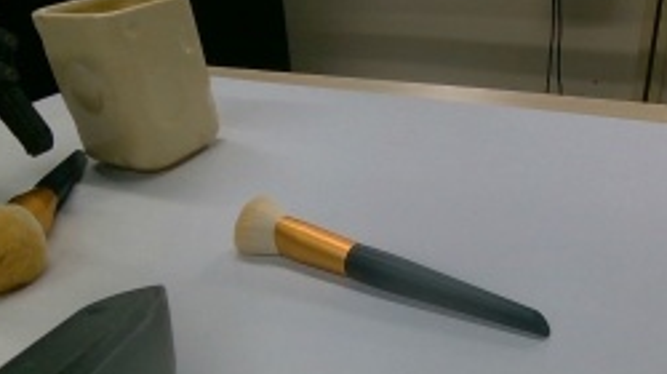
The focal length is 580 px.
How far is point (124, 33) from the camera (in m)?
0.36
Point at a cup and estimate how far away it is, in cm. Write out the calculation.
Pixel: (121, 44)
Opposite edges: (65, 98), (204, 60)
Size in the image = sqrt((204 - 65)**2 + (98 - 60)**2) = 144 px
True size ~ 9.6 cm
Depth = focal length * true size / size in the image = 580 * 9.6 / 144 = 38.7 cm
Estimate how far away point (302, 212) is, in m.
0.35
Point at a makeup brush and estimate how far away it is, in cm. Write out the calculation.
Pixel: (1, 260)
Opposite edges: (11, 201), (47, 264)
Size in the image = sqrt((47 - 11)**2 + (264 - 201)**2) = 73 px
True size ~ 3.7 cm
Depth = focal length * true size / size in the image = 580 * 3.7 / 73 = 29.4 cm
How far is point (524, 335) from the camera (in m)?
0.24
